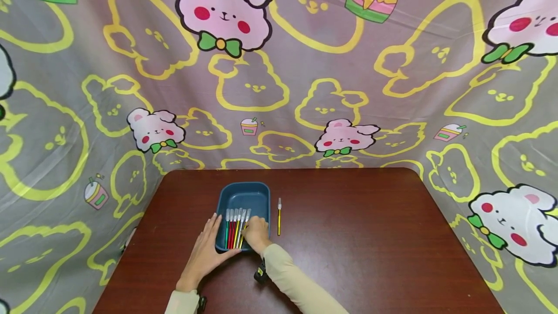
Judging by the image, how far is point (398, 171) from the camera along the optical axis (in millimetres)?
826

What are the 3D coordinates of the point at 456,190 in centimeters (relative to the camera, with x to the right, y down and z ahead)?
(51.6, 10.9, 60.0)

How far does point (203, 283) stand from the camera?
542mm

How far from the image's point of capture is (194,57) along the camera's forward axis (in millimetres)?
477

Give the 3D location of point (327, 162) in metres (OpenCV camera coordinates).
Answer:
(0.186, 0.024, 0.792)

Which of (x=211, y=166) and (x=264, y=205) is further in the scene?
(x=211, y=166)

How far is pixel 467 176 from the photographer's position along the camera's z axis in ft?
1.871

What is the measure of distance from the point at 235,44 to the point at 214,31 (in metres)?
0.051

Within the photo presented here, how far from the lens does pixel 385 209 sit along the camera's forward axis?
70.0cm

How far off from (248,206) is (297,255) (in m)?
0.233

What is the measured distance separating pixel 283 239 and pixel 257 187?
0.651 ft

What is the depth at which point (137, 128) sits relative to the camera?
0.641 m

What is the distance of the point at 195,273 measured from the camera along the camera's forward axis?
48.5 cm

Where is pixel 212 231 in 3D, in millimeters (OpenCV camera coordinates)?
(-185, 228, 571)

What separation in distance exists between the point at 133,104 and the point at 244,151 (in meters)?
0.369

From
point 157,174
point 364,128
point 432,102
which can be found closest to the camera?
point 432,102

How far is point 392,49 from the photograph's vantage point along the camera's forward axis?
0.430 metres

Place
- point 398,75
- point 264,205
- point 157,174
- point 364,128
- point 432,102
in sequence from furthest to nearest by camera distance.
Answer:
point 157,174
point 264,205
point 364,128
point 432,102
point 398,75

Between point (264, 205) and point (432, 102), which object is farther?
point (264, 205)

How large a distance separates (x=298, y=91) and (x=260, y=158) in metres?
0.337

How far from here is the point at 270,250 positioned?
468mm

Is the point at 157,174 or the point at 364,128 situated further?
the point at 157,174

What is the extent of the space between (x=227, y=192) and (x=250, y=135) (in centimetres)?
22.5
